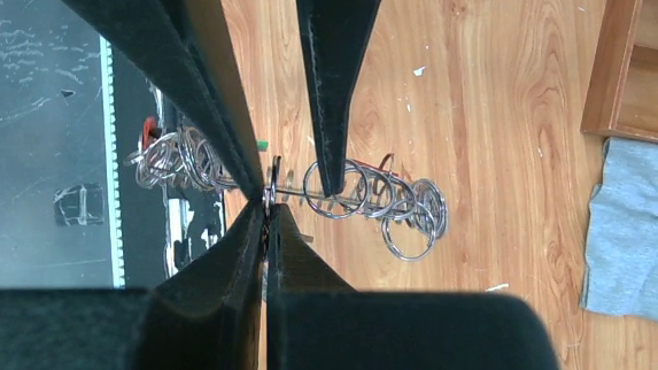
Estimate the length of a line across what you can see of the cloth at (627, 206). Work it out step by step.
Actual span ≈ 18.1 cm
Edge pixels: (619, 313), (633, 140)
Span in the image = √((633 - 619)² + (313 - 140)²) = 174 px
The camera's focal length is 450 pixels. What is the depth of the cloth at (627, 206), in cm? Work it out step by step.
Distance from the camera = focal length · actual span / span in the image = 450 · 18.1 / 174 = 46.8 cm
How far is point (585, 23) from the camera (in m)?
0.49
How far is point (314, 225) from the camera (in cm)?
49.7
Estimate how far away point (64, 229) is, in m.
0.51
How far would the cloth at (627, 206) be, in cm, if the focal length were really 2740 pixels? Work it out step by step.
Distance from the camera = focal length · actual span / span in the image = 2740 · 18.1 / 174 = 285.0 cm
